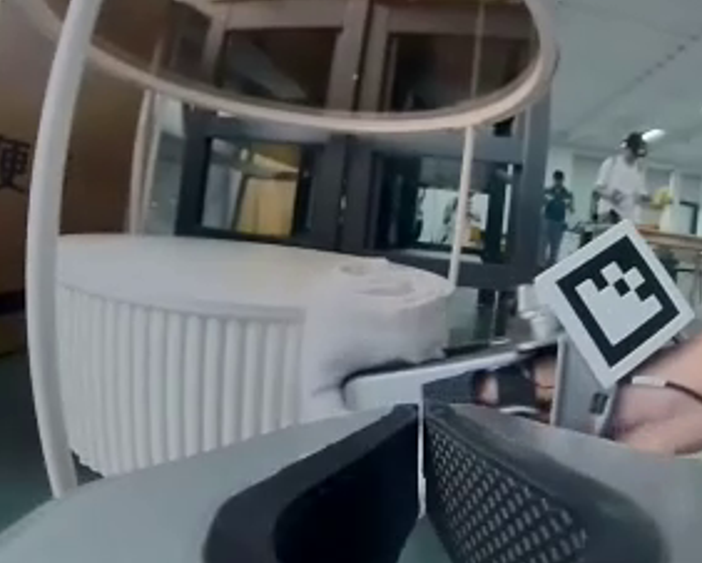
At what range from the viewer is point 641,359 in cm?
15.6

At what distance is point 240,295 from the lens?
0.25 m

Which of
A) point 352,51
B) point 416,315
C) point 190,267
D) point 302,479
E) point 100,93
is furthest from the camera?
point 352,51

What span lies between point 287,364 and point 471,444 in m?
0.17

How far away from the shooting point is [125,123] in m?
0.63

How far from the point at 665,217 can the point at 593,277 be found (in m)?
3.05

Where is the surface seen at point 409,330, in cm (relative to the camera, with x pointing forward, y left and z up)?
(22.1, -3.4, -2.9)

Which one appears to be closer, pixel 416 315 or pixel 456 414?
pixel 456 414

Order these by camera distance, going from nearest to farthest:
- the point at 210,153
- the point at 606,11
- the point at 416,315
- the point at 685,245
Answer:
the point at 416,315
the point at 210,153
the point at 685,245
the point at 606,11

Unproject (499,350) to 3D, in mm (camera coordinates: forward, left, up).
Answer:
(198, -80, -39)

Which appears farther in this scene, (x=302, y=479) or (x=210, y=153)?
(x=210, y=153)

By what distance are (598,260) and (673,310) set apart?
0.05 m

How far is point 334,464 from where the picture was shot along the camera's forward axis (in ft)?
0.27

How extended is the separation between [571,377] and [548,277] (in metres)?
0.05

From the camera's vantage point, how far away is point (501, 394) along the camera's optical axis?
7.56 inches

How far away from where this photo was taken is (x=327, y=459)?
85 millimetres

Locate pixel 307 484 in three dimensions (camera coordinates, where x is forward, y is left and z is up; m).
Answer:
(0.075, 0.009, -0.041)

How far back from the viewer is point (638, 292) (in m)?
0.16

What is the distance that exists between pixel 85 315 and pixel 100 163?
0.51m

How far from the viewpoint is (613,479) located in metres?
0.06

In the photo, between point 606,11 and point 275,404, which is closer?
point 275,404

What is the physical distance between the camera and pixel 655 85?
11.174 feet

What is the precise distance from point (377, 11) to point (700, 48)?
428.9cm
